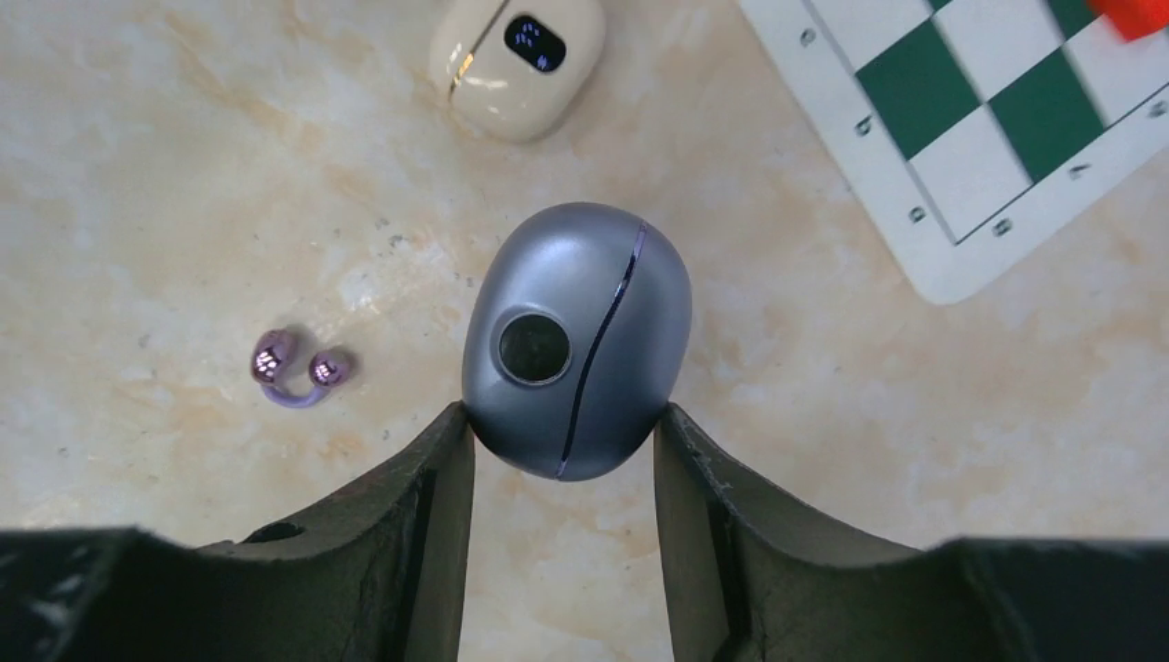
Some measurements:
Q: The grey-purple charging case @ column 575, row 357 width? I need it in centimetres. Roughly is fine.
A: About 5 cm
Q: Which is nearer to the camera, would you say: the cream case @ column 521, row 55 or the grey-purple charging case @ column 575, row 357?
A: The grey-purple charging case
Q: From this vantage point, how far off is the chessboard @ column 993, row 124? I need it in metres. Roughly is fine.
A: About 0.22 m
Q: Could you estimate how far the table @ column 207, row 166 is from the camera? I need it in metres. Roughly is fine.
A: About 0.19 m
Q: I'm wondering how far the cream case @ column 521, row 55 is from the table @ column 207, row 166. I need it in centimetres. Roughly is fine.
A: About 11 cm
